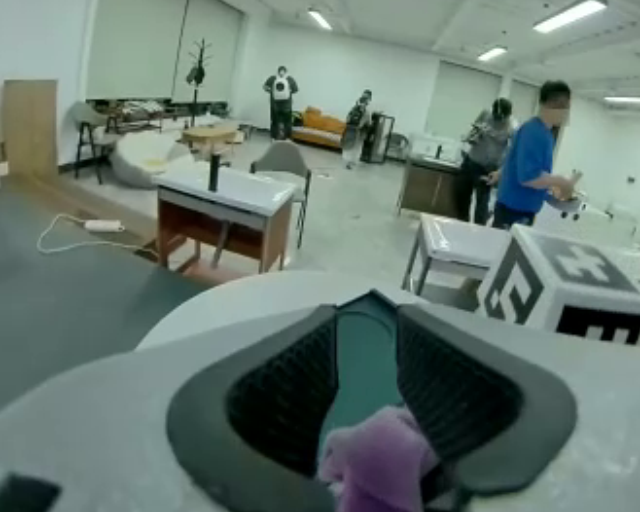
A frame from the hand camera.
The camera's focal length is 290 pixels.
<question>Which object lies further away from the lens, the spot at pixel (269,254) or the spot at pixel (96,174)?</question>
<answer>The spot at pixel (96,174).</answer>
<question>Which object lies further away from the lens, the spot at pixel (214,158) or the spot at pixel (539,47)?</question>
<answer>The spot at pixel (539,47).</answer>
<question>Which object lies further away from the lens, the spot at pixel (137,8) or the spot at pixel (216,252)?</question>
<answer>The spot at pixel (137,8).</answer>
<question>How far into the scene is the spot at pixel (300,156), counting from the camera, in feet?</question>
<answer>8.2ft.</answer>
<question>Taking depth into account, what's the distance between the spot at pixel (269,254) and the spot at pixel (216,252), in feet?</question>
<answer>1.0ft.</answer>
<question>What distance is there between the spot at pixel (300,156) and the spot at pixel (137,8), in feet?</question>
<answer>9.8ft.</answer>
